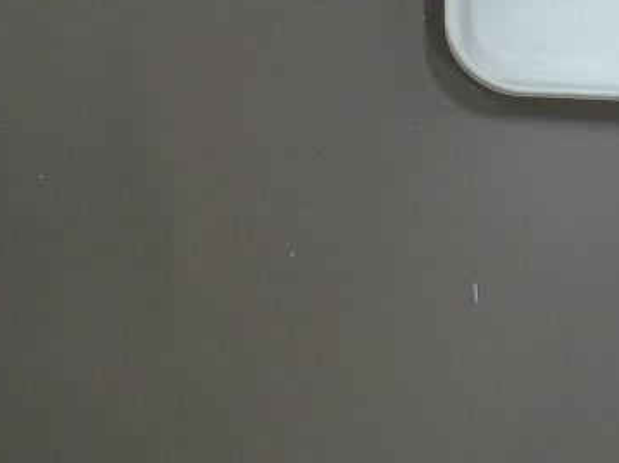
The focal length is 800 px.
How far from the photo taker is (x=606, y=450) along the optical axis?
1.110ft

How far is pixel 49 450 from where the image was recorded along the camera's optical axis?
321 mm

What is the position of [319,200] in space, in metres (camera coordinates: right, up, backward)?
(0.005, 0.014, -0.351)

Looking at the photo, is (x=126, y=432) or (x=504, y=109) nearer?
(x=126, y=432)

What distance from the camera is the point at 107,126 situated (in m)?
0.35

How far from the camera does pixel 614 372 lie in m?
0.34

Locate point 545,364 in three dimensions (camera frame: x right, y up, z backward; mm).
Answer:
(101, -57, -344)

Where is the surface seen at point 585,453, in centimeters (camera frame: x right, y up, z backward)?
(11.6, -9.4, -33.7)

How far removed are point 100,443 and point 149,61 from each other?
0.544 feet

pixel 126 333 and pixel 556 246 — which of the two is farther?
pixel 556 246

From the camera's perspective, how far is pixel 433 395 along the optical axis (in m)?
0.34

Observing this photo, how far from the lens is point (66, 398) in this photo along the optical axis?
326 millimetres

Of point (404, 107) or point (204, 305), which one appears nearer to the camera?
point (204, 305)

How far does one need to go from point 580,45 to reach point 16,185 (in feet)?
0.85

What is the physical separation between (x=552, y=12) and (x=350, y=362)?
187 millimetres

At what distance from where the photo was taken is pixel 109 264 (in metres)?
0.34

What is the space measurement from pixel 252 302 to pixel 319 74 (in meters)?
0.11

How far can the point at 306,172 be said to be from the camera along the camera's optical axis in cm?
35.3

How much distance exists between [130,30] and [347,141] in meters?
0.11

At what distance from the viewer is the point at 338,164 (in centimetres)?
35.5
